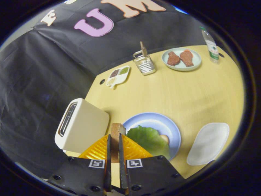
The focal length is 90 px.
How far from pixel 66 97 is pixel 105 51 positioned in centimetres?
59.1

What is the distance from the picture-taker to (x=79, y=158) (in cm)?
5.6

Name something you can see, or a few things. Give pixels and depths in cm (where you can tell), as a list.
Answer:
- leafy greens (148, 138)
- small divided dish (118, 75): 54.1 cm
- blue plate (157, 121): 25.7 cm
- table (184, 92): 27.6 cm
- pale plate (181, 59): 34.1 cm
- plastic bottle (210, 44)

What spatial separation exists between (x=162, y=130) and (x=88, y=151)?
211mm

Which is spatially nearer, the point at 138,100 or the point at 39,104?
the point at 138,100

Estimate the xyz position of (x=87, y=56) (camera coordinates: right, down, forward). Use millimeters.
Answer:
(-386, -460, 696)

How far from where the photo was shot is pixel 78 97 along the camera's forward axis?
0.77 m

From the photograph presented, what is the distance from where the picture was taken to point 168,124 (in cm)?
23.2

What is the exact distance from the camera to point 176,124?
0.769 feet

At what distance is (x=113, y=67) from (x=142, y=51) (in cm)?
53.9

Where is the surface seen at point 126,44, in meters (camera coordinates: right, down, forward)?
(-0.013, -0.476, 0.573)

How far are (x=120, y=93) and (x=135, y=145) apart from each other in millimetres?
365

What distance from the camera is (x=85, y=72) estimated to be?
842 mm

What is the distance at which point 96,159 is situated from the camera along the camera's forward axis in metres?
0.07

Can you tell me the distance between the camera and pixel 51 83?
1.805 ft

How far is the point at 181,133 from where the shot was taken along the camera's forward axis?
8.24 inches

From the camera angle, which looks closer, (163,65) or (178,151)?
(178,151)

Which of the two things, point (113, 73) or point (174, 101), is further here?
point (113, 73)
